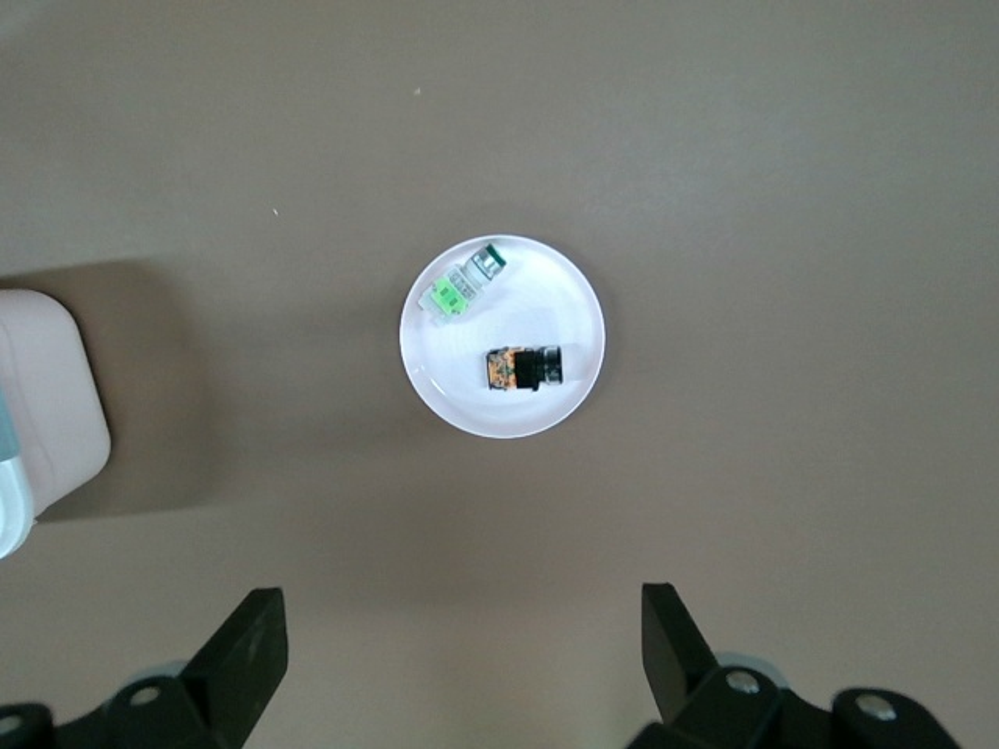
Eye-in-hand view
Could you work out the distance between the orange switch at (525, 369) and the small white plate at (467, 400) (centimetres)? approx 7 centimetres
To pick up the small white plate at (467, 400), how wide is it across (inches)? About 7 inches.
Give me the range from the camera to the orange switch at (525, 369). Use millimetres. That's 536 millimetres.
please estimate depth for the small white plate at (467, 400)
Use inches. Somewhere near 23 inches.
